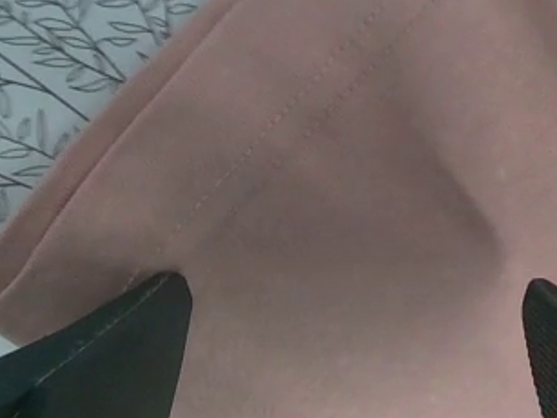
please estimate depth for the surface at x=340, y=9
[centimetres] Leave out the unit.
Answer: 13.4
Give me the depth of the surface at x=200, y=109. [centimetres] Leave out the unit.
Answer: 13.9
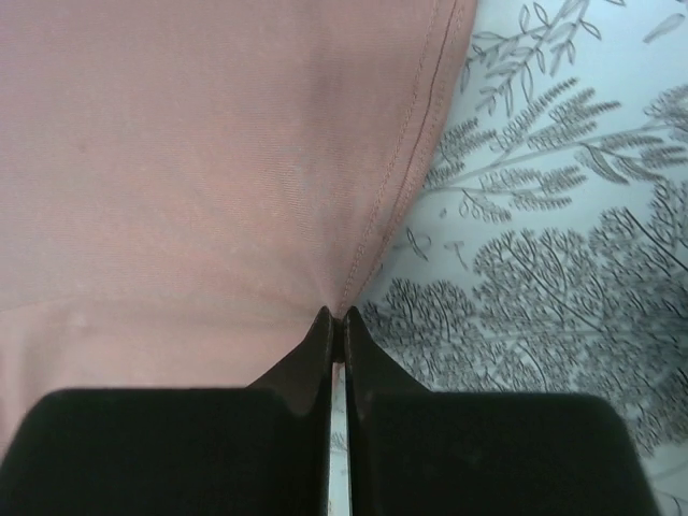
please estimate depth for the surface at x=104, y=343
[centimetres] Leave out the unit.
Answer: 18.9
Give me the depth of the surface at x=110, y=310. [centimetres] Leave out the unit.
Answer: 18.1
